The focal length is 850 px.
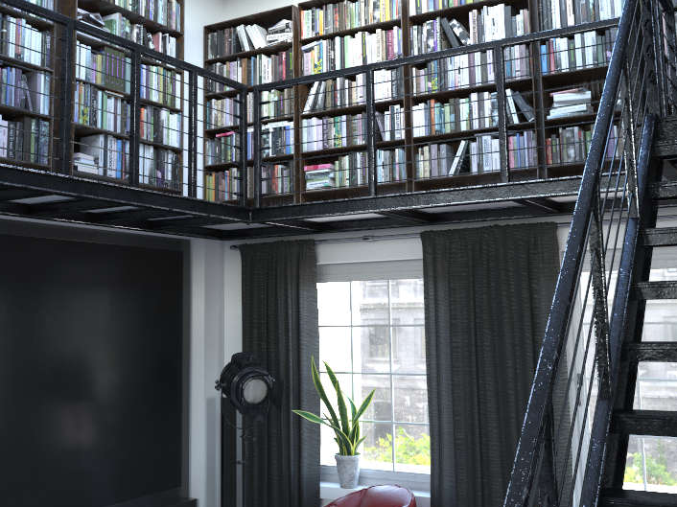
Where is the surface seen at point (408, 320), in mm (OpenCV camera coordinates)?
(497, 478, 6161)

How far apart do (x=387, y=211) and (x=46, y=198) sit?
78.9 inches

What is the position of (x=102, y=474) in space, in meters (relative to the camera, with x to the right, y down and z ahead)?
(-1.58, 1.48, 5.75)

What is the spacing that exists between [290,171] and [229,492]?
95.3 inches

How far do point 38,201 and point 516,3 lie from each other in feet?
10.9

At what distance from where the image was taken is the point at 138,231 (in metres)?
5.98

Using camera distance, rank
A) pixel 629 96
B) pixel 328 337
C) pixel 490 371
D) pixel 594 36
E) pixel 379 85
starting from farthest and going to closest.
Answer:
pixel 328 337 > pixel 379 85 > pixel 490 371 > pixel 594 36 > pixel 629 96

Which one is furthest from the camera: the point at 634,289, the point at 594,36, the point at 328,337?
the point at 328,337

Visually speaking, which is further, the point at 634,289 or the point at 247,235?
the point at 247,235

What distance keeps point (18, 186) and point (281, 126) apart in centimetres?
268

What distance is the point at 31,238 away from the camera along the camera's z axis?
209 inches

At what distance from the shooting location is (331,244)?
20.8ft

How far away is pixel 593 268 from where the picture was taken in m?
2.22

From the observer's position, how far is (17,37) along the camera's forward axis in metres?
4.77

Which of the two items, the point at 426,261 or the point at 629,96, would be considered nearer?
the point at 629,96

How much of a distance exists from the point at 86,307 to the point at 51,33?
1.82 m

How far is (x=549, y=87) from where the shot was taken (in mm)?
5473

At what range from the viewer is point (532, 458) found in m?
1.65

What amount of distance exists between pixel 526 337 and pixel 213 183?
2.68 m

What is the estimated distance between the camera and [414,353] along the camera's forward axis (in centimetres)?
612

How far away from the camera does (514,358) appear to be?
5508mm

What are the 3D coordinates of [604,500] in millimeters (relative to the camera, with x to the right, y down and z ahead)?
(630, 584, 2080)

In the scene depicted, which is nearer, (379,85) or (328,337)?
(379,85)
